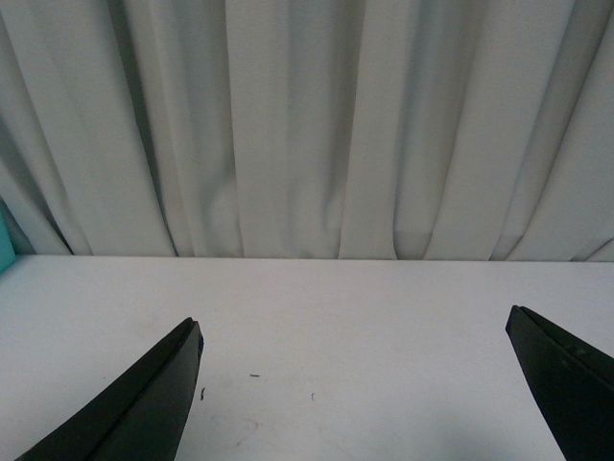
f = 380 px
Which is nearer to the camera, would you say: the spot at pixel (188,133) or the spot at pixel (480,258)? Reply in plain English.

The spot at pixel (188,133) is closer to the camera.

What depth would a depth sensor at the camera report for the spot at pixel (270,188)? Reply in plain English.

Roughly 19.6 in.

Depth reading at the spot at pixel (427,252)? Reply in plain English.

Maybe 22.5 in.

What distance is the spot at pixel (91,137) from the camera at? Reply in plain English.

Maybe 18.4 in.

